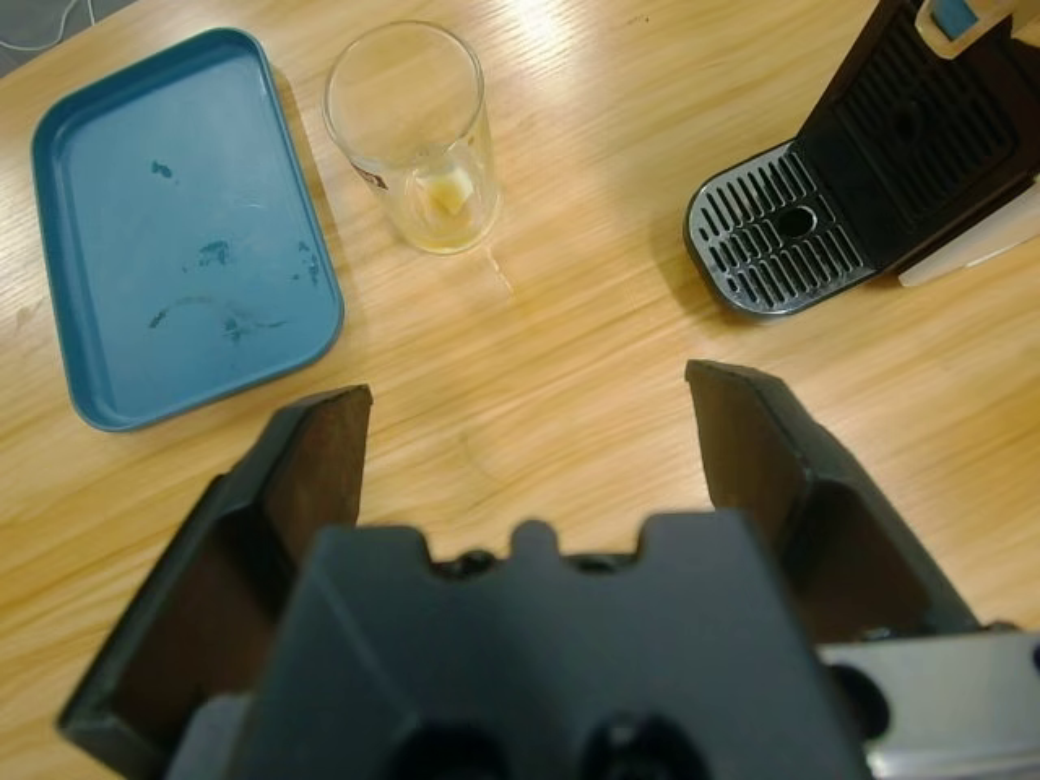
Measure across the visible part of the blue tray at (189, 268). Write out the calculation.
Real size ≈ 16.6 cm
Edges: (48, 268), (303, 188)
Apparent size = √((303 - 48)² + (268 - 188)²) = 267 px
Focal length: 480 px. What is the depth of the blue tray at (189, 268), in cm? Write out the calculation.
Depth = focal length · real size / apparent size = 480 · 16.6 / 267 = 29.8 cm
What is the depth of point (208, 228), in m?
0.293
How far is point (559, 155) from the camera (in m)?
0.285
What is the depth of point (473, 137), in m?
0.209
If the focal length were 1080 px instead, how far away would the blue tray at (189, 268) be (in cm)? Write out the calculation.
Depth = focal length · real size / apparent size = 1080 · 16.6 / 267 = 67.1 cm
